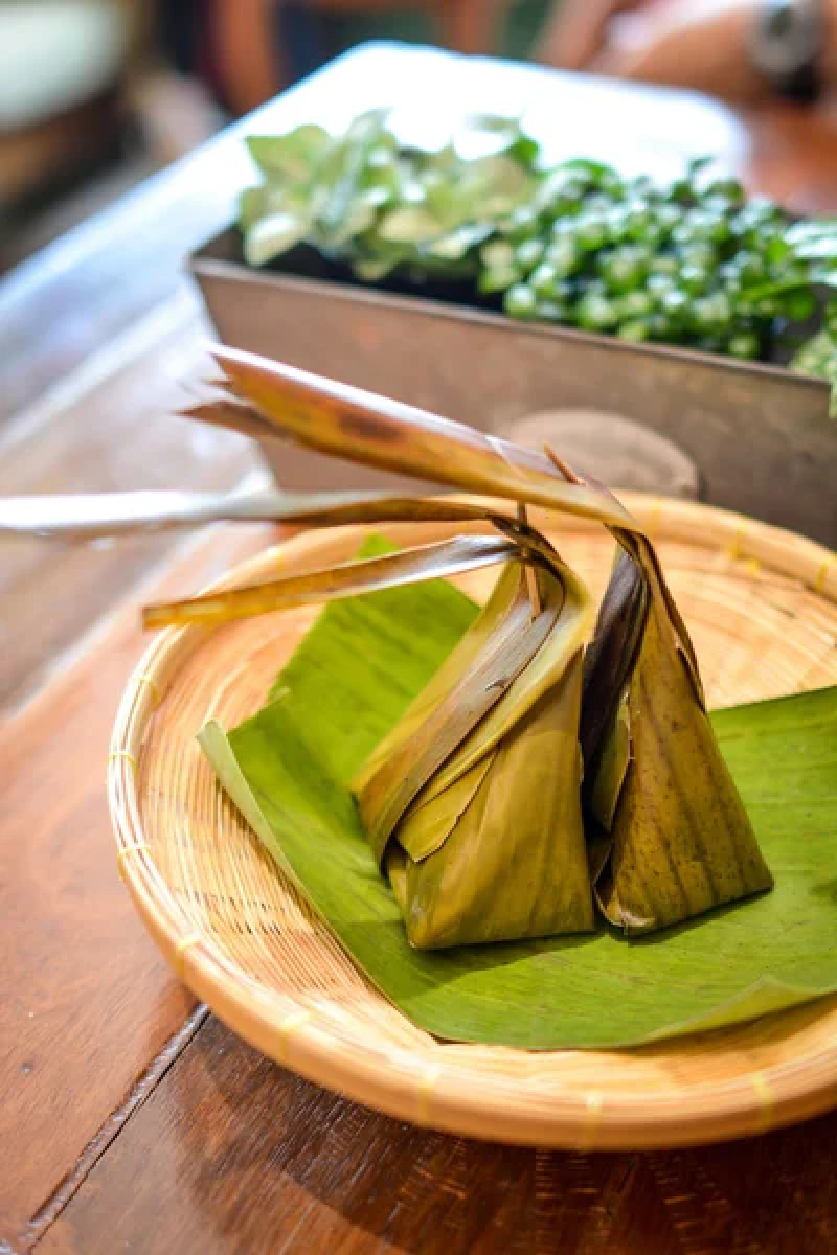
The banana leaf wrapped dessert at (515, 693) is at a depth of 0.362 meters.
